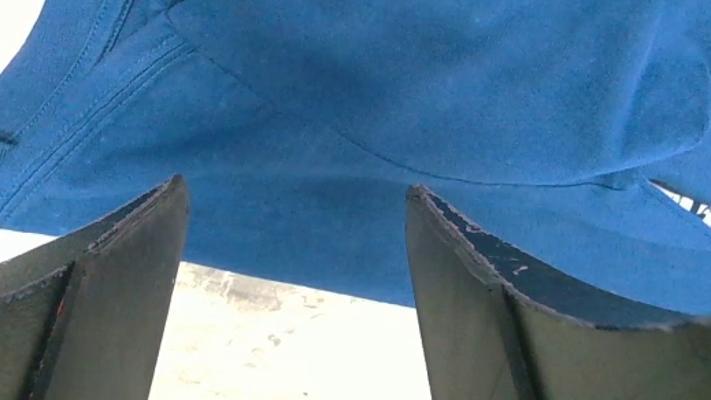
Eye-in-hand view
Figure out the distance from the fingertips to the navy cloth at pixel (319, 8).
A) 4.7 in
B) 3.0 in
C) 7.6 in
B
